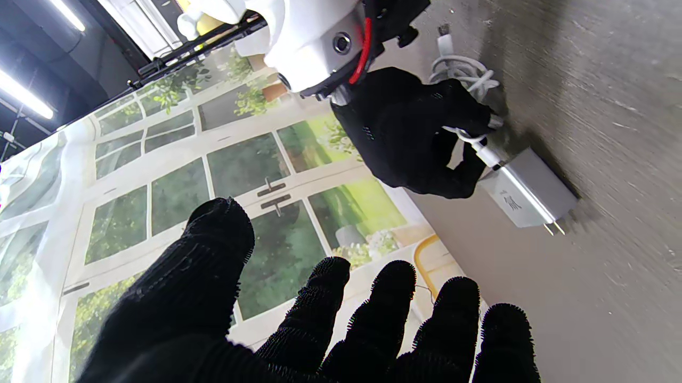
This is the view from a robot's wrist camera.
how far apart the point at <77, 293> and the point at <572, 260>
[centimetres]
87 centimetres.
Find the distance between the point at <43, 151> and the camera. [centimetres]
103 centimetres.
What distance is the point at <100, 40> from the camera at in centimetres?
358 centimetres.
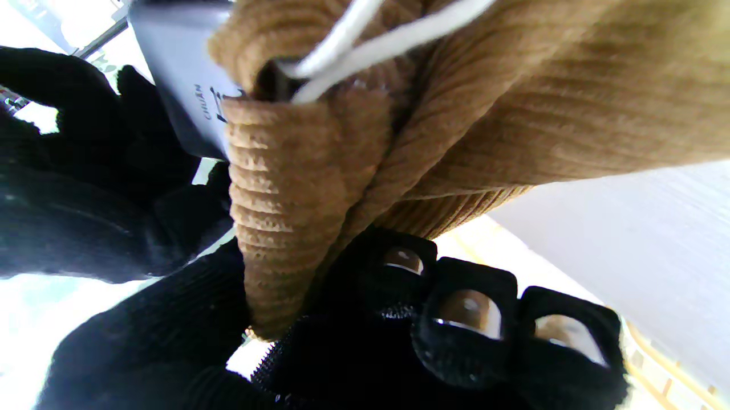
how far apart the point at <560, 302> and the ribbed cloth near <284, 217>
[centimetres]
9 centimetres.
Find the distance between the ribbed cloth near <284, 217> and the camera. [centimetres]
9 centimetres.
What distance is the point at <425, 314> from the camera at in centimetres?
9 centimetres.
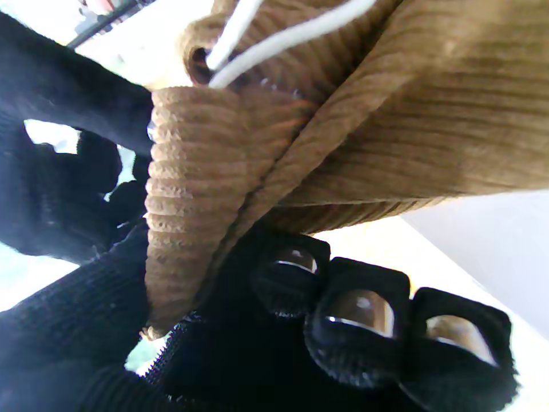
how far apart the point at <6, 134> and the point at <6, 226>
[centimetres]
4 centimetres.
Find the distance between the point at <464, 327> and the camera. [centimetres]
9 centimetres.
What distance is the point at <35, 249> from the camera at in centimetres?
12 centimetres.
